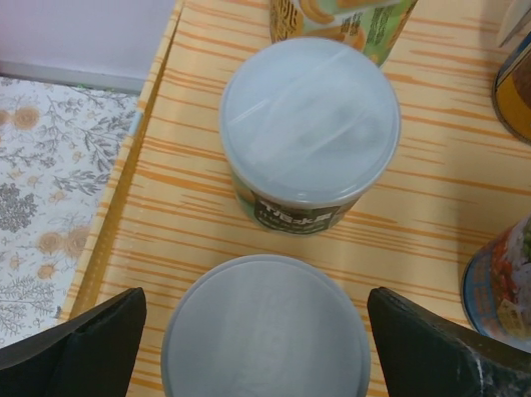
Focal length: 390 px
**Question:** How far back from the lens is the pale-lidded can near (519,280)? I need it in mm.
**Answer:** ~148mm.

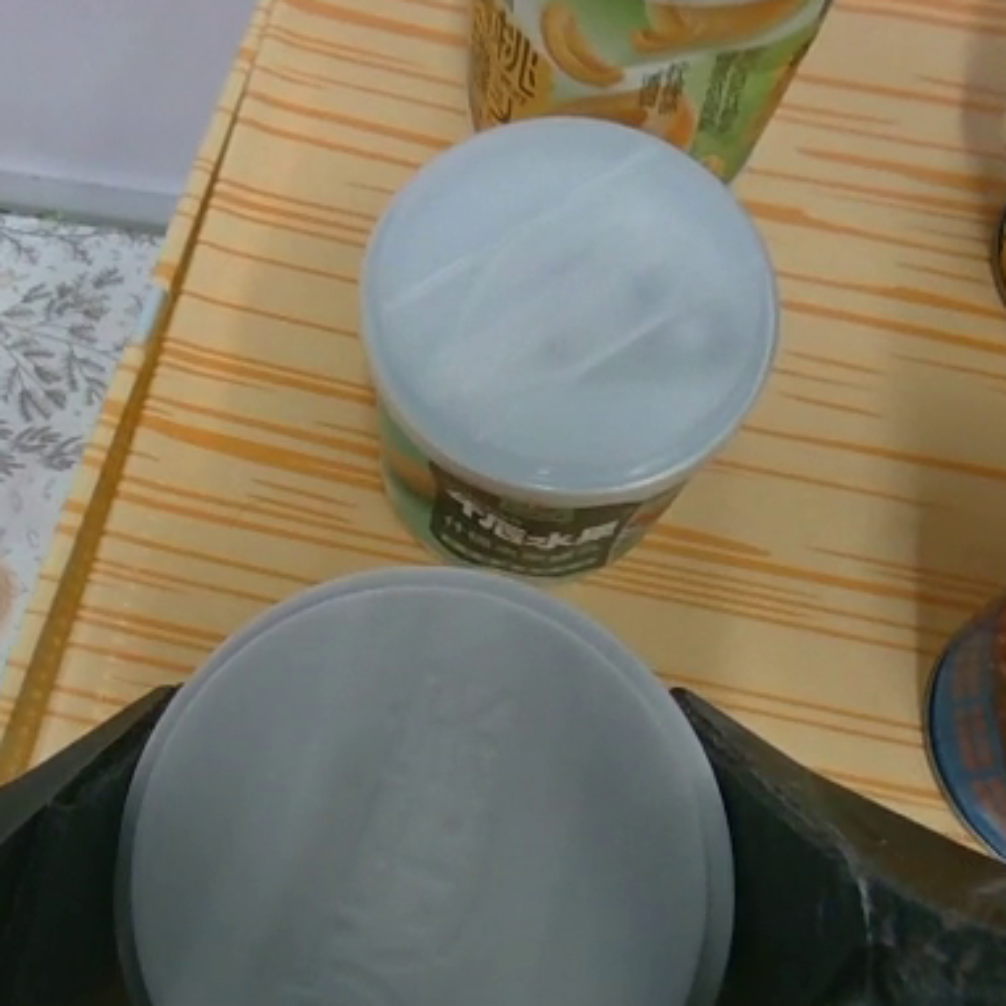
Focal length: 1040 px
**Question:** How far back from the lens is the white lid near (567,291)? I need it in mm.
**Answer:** ~166mm.

